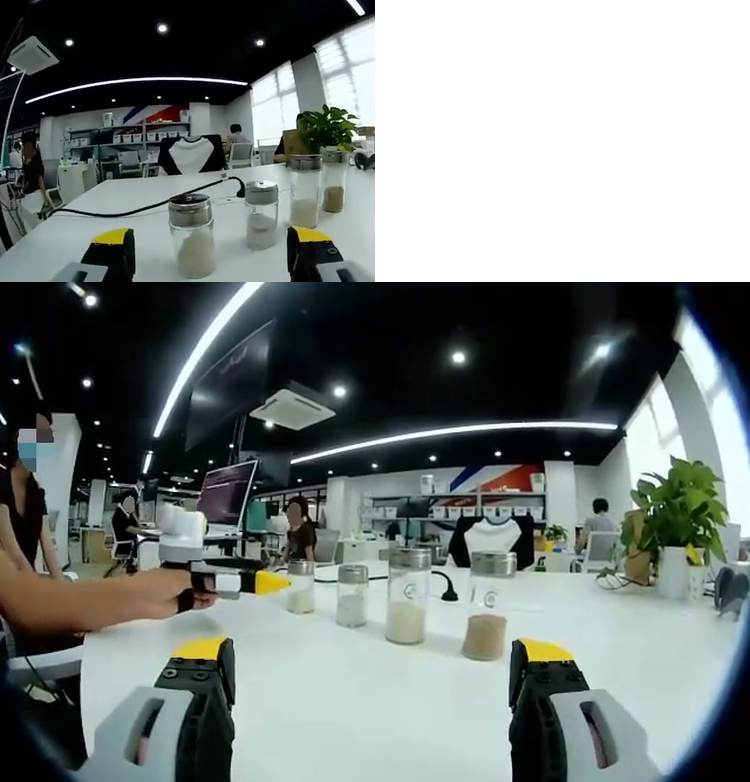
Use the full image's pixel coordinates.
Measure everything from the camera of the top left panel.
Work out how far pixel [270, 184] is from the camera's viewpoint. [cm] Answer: 19.1 centimeters
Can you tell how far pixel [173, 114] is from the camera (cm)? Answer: 525.0 centimeters
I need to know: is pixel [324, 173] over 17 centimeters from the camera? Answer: yes
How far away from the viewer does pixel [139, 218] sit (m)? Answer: 0.324 meters
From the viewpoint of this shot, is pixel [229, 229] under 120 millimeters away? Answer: no
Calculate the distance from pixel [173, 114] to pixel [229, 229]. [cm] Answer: 513.1 centimeters
